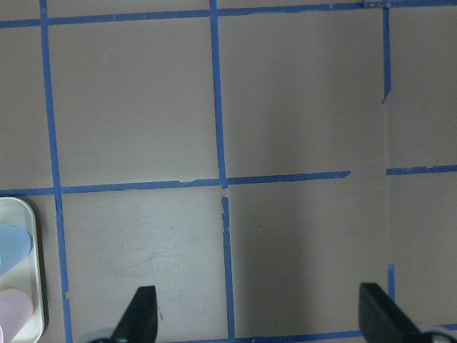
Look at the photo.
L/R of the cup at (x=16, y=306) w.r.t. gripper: Left
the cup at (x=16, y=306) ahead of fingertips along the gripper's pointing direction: 27.0 centimeters
